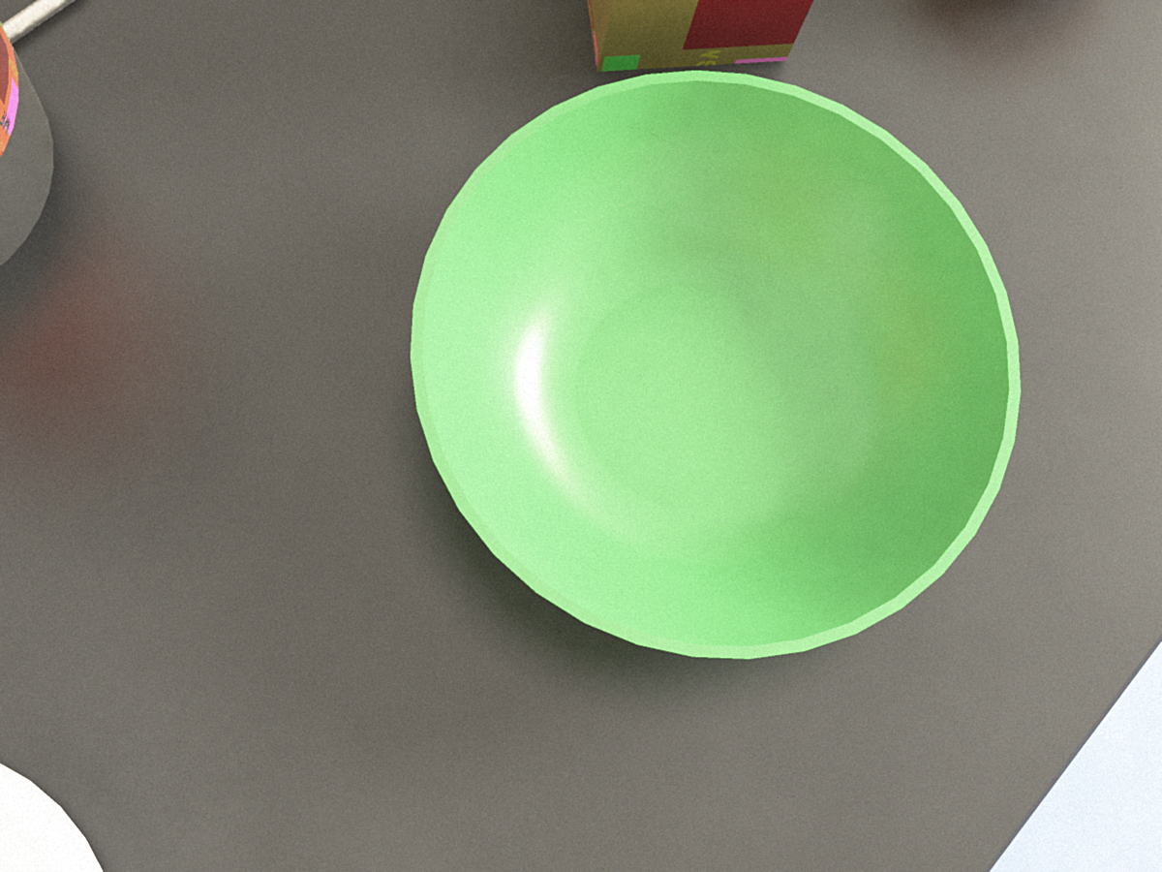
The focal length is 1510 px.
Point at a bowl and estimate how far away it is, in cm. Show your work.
Position in the image: (715, 364)
Opposite edges: (498, 147), (932, 581)
Size in pixels = sqrt((932 - 498)^2 + (581 - 147)^2) = 614 px
True size: about 15.9 cm
Depth = focal length * true size / size in pixels = 1510 * 15.9 / 614 = 39.1 cm
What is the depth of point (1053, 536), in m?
0.432
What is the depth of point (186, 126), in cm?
43.8
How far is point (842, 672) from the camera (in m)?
0.415
